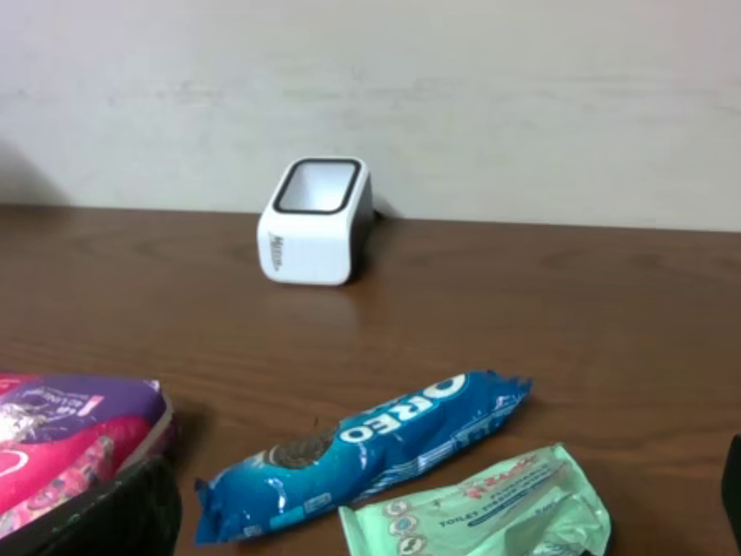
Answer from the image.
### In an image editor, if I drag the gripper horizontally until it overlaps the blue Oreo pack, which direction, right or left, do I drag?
left

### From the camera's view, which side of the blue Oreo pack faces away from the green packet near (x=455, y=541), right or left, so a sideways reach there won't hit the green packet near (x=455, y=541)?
left

